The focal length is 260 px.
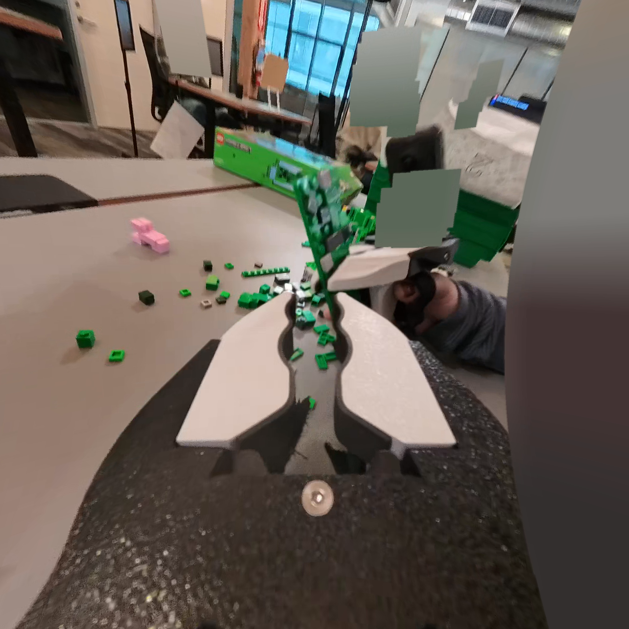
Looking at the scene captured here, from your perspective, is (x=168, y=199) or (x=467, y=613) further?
(x=168, y=199)

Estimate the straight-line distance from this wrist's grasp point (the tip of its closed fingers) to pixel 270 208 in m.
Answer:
0.42

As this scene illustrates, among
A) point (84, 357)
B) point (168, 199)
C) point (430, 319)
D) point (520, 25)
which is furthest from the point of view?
point (520, 25)

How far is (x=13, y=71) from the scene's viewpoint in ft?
8.06

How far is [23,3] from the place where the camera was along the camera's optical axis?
227.9 centimetres

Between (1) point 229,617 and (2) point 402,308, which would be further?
(2) point 402,308

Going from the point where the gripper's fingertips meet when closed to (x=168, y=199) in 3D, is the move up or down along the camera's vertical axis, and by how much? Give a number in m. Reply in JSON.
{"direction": "up", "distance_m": 0.171}

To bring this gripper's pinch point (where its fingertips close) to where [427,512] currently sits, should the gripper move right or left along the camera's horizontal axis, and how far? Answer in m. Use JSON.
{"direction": "right", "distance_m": 0.020}

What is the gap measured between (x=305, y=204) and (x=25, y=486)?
7.40 inches

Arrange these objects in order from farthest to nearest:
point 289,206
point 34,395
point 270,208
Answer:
point 289,206, point 270,208, point 34,395

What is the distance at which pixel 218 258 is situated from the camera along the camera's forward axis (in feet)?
1.06

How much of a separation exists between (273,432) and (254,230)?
38.8 centimetres

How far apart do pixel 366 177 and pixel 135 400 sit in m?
1.91

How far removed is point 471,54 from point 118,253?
6.82 meters

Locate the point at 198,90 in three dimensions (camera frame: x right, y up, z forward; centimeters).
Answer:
(-89.3, 172.2, 203.0)

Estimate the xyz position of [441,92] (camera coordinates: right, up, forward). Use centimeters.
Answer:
(236.1, 413.2, 492.0)

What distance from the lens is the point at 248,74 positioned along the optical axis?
2929 millimetres

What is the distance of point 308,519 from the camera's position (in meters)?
0.05

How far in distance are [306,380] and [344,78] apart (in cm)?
645.6

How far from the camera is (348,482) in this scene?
0.05m

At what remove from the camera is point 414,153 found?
21.1cm

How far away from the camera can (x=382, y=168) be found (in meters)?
0.53

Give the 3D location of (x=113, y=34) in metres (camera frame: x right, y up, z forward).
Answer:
(-2.147, 2.994, 2.819)

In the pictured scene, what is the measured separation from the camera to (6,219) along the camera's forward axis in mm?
269

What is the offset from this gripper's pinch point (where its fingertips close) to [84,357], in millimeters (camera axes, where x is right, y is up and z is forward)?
(-156, -38, 35)

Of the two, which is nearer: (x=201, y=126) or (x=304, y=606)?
(x=304, y=606)

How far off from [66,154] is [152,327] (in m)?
3.10
